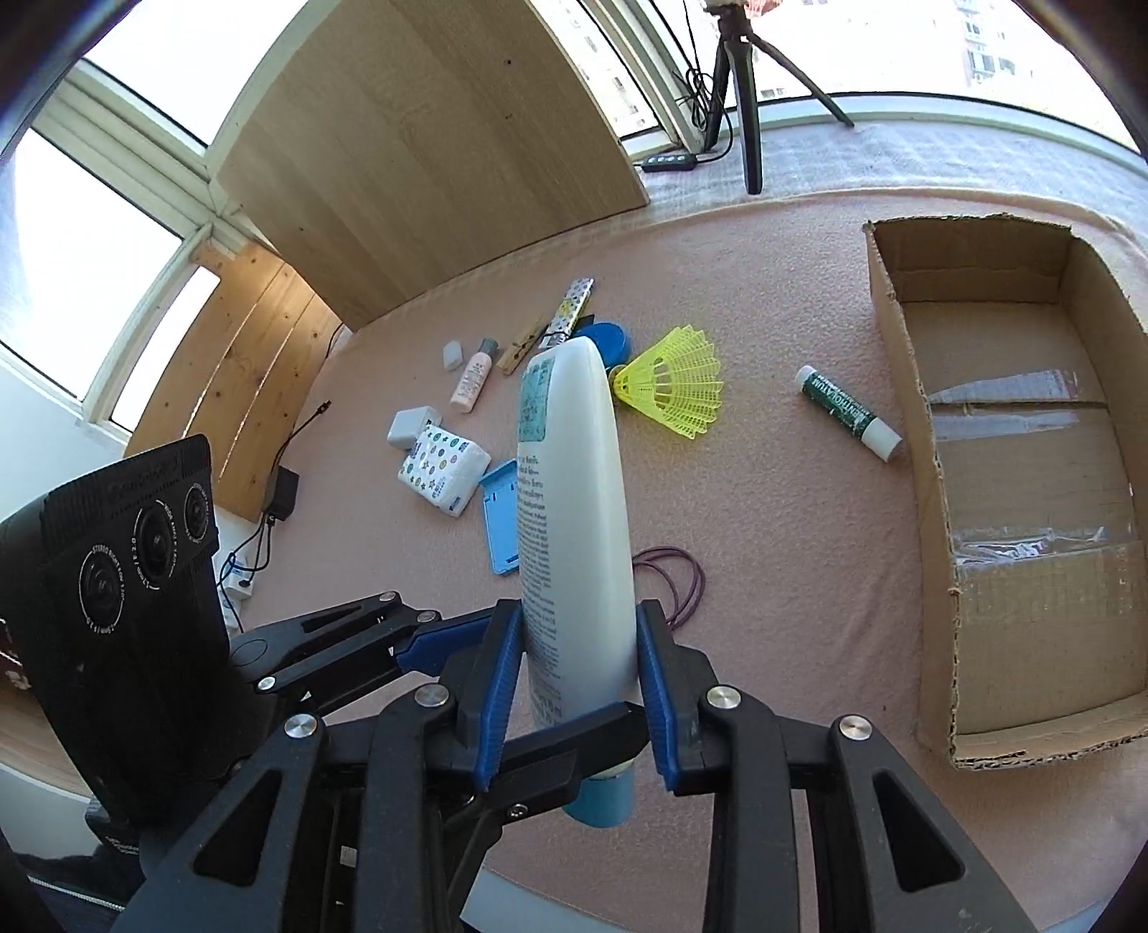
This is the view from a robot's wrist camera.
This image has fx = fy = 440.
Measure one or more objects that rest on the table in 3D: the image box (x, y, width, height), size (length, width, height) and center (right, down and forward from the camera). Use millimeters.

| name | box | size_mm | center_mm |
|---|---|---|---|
| green glue stick | [796, 365, 106, 97] | [67, 17, 16] | [144, -30, 202] |
| yellow shuttlecock | [611, 326, 112, 113] | [63, 48, 51] | [55, -44, 247] |

